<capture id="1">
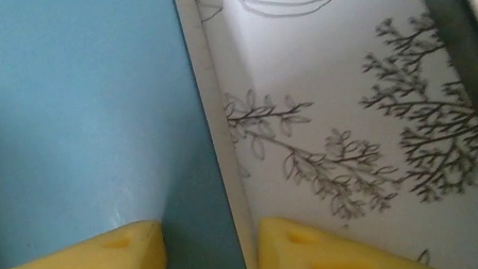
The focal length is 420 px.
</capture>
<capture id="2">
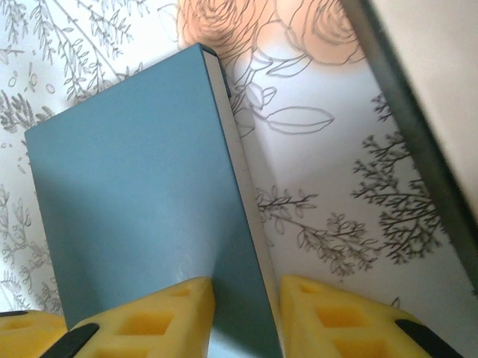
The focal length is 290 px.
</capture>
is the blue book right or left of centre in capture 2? left
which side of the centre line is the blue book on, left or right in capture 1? left
